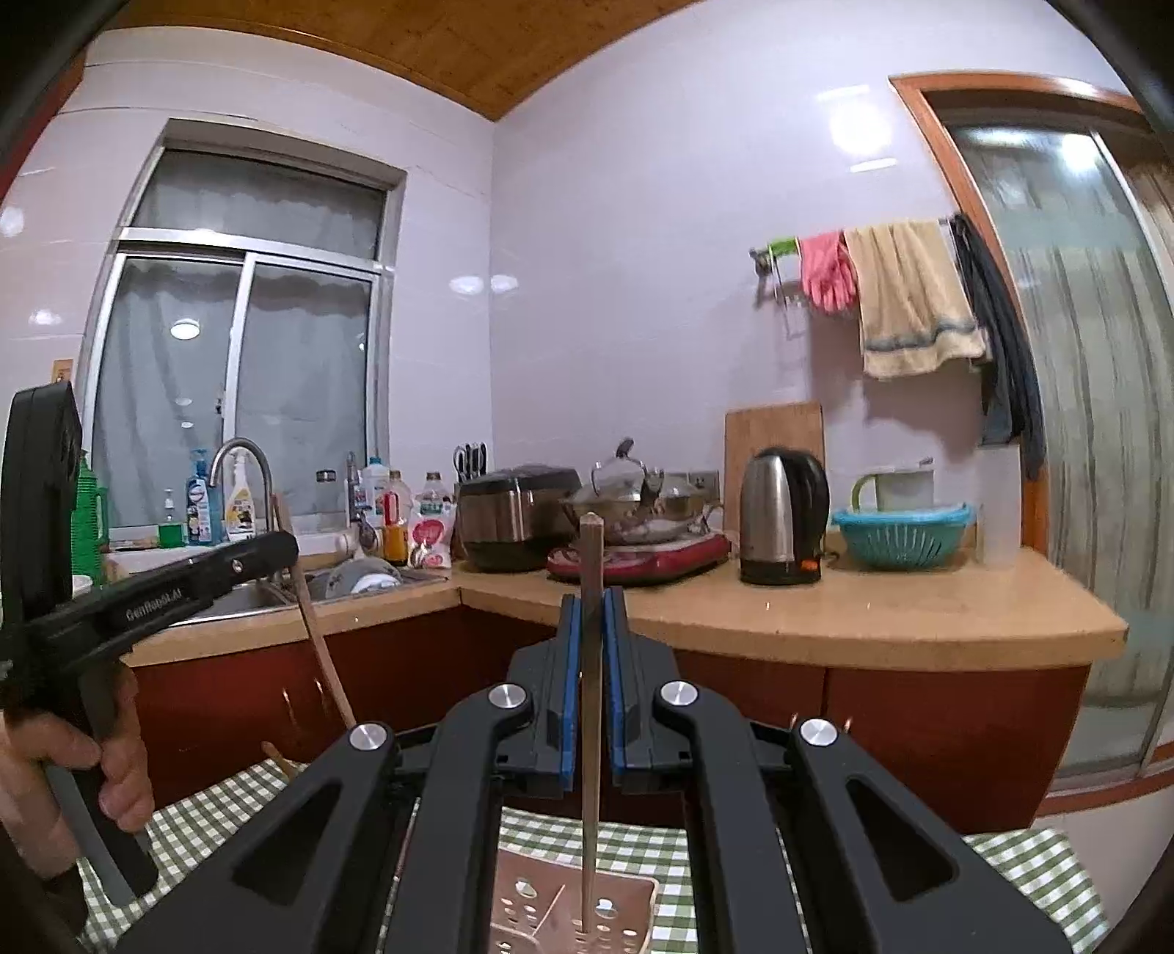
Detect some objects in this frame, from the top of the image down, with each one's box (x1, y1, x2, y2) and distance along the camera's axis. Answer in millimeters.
1. beige towel: [845, 221, 984, 379], 722 mm
2. pink rubber glove: [799, 231, 857, 313], 811 mm
3. wooden cutting board: [723, 401, 825, 530], 987 mm
4. silver electric kettle: [740, 447, 829, 586], 703 mm
5. rice cooker: [457, 464, 581, 572], 1024 mm
6. blue plastic basket: [832, 504, 974, 570], 628 mm
7. red induction cooker: [547, 532, 731, 586], 802 mm

